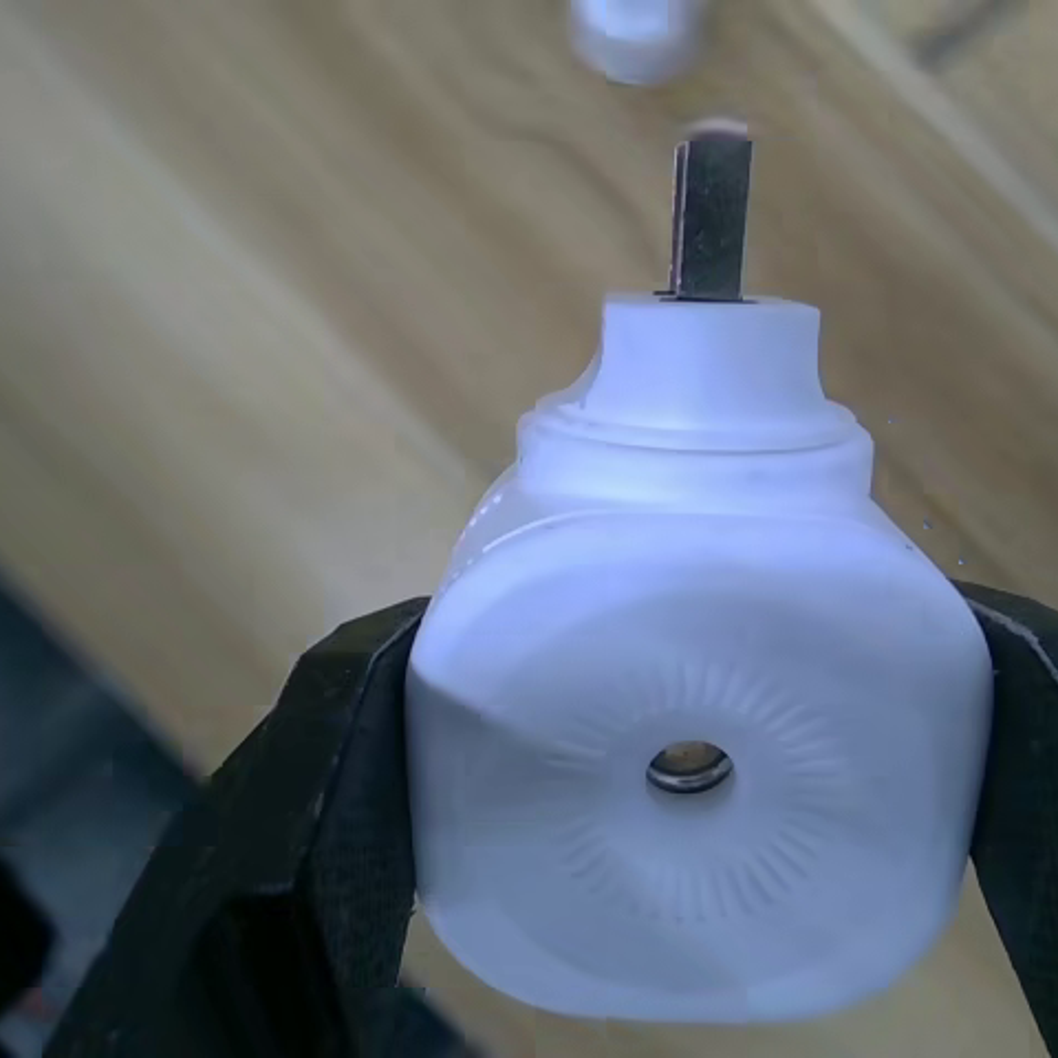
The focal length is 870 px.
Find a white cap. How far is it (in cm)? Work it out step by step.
Position in the image: (638, 42)
Edge pixels: (574, 41), (697, 41)
Size in pixels = 697 - 574 = 123 px
Real size: about 2.8 cm
Depth = focal length * real size / size in pixels = 870 * 2.8 / 123 = 19.8 cm
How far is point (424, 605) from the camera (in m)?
0.10
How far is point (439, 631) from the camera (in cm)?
7.8
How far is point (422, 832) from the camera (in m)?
0.08
